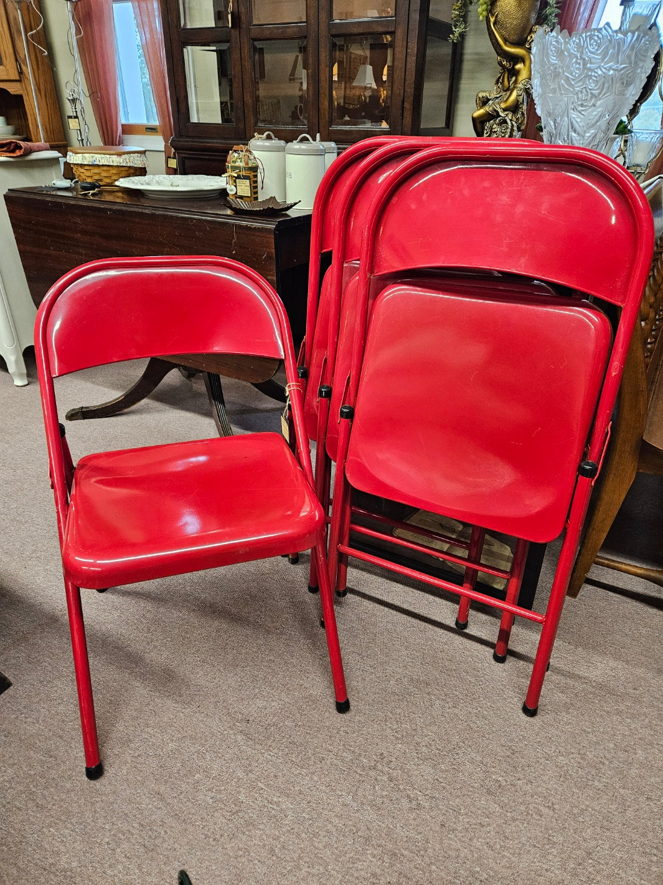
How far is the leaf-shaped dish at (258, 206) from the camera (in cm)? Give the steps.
Edges: (226, 203), (300, 202)
True size: about 20.1 cm
Apparent size = sqrt((300 - 226)^2 + (203 - 202)^2) = 74 px
Focal length: about 580 px
Depth = focal length * true size / apparent size = 580 * 20.1 / 74 = 157.5 cm
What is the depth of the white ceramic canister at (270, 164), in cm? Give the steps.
Edges: (267, 131), (267, 198)
True size: about 19.7 cm
Apparent size = 198 - 131 = 67 px
Depth = focal length * true size / apparent size = 580 * 19.7 / 67 = 170.5 cm
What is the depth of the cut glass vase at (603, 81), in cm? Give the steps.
Edges: (531, 47), (659, 47)
True size: about 24.8 cm
Apparent size = 659 - 531 = 128 px
Depth = focal length * true size / apparent size = 580 * 24.8 / 128 = 112.4 cm
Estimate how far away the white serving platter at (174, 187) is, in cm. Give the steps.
Edges: (119, 187), (233, 188)
True size: about 36.0 cm
Apparent size = sqrt((233 - 119)^2 + (188 - 187)^2) = 114 px
Depth = focal length * true size / apparent size = 580 * 36.0 / 114 = 183.2 cm
